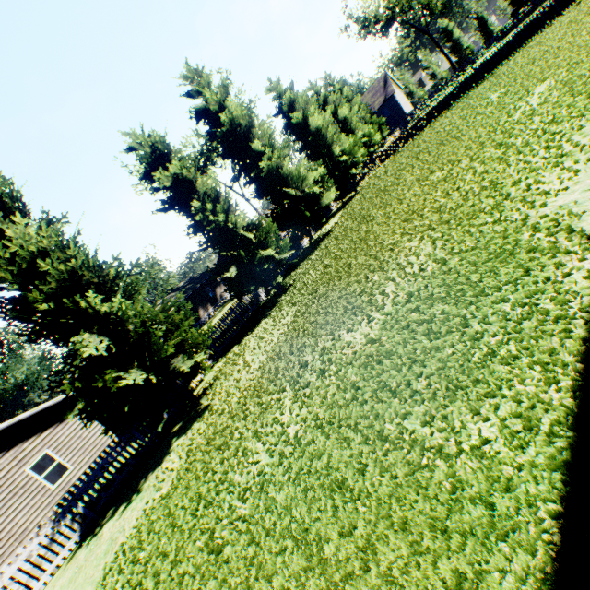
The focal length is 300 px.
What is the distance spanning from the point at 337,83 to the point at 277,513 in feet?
174

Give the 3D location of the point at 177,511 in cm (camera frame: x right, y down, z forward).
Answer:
(-235, 432, 589)

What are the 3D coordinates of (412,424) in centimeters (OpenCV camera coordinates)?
(142, 157, 357)

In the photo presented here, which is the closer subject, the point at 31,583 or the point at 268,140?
the point at 31,583

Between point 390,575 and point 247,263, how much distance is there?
13.6 meters

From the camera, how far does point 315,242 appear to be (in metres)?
21.9

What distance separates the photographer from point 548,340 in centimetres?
309

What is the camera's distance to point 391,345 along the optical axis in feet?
16.5

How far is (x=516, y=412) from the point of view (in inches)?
108

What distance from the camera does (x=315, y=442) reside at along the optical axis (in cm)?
451

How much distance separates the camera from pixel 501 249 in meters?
4.85

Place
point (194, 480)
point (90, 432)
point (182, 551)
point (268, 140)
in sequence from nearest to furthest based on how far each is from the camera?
point (182, 551), point (194, 480), point (90, 432), point (268, 140)

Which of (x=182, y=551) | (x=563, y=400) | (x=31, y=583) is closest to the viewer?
(x=563, y=400)

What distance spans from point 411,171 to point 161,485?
56.5ft

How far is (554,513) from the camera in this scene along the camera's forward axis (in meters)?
2.07

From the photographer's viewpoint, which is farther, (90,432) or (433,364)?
(90,432)

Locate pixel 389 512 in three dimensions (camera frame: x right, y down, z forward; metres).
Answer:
(0.94, 2.15, 2.92)

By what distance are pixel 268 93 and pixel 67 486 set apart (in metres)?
31.0

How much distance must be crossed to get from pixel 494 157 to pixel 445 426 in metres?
8.45

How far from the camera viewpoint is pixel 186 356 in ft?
33.1

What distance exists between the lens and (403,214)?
10.6 metres

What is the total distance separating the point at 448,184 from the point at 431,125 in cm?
1960
